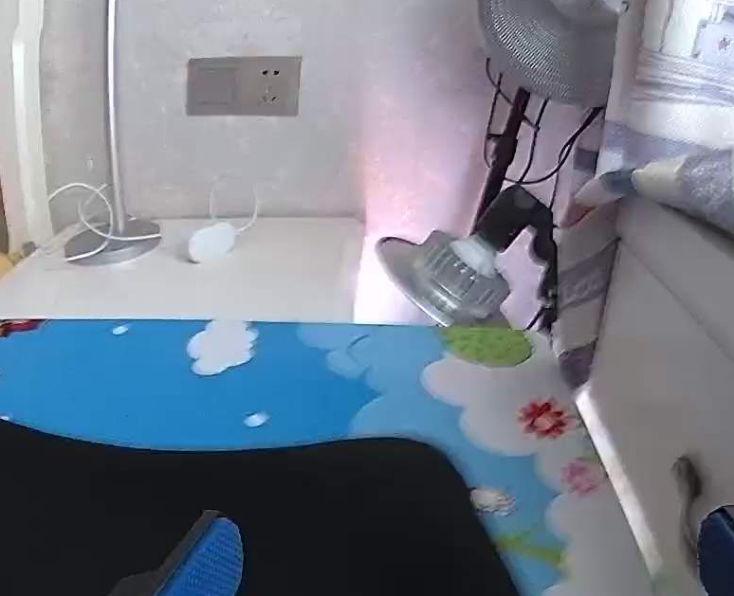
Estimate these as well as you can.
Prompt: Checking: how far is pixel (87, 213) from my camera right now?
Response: 89.3 centimetres

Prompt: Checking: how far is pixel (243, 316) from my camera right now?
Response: 60.3 centimetres

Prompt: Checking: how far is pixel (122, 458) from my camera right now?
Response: 26.0 centimetres

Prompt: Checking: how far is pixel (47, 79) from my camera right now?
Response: 80.9 centimetres

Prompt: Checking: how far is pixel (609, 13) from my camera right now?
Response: 57.8 centimetres

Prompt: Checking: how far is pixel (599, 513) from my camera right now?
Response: 31.4 centimetres

